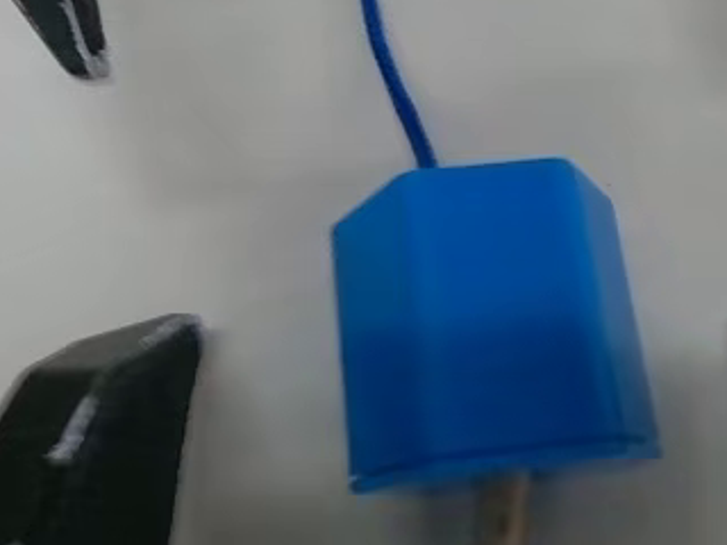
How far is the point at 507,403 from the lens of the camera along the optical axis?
80mm

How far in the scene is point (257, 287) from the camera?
107 millimetres

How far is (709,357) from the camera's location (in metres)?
0.099

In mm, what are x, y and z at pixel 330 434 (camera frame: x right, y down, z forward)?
(-4, 18, 101)

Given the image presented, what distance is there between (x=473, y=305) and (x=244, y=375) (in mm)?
33

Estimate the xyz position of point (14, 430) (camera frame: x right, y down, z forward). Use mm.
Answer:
(-27, 12, 69)

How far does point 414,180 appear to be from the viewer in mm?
88

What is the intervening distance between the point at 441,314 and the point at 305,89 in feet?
0.144

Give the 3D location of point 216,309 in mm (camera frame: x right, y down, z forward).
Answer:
(-17, 4, 106)

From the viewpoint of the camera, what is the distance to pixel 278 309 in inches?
4.18

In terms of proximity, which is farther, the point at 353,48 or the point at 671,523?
the point at 353,48

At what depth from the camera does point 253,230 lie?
10.9cm

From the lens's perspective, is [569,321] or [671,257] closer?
[569,321]

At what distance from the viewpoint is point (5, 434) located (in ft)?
0.224

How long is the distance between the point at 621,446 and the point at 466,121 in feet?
0.160

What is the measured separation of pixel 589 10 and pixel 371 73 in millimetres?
30

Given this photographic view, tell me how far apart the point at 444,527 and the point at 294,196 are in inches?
1.70

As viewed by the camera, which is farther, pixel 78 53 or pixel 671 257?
pixel 671 257

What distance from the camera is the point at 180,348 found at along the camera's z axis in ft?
0.310

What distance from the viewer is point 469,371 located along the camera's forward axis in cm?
8.1

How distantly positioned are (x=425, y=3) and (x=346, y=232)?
0.133 ft
